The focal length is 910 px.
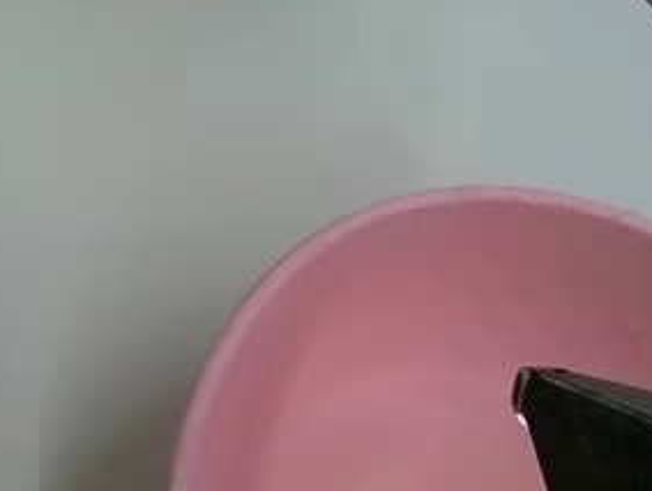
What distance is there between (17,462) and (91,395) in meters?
0.019

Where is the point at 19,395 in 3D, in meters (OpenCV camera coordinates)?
(-0.057, 0.028, 0.161)

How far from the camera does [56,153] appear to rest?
19.3cm

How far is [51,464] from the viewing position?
157 mm

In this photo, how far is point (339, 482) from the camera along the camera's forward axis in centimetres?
17.1

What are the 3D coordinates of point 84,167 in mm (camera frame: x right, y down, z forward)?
(-52, -17, 193)

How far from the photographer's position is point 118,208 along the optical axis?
191 mm

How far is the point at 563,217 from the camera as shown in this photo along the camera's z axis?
0.161m

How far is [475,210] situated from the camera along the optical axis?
6.10 inches

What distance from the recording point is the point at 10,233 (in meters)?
0.179

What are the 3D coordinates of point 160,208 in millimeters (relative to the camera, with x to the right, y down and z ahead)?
(-36, -8, 194)

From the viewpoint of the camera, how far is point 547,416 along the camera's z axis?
103 millimetres

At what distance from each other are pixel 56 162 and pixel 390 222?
0.082m

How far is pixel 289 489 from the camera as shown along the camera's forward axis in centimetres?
16.8
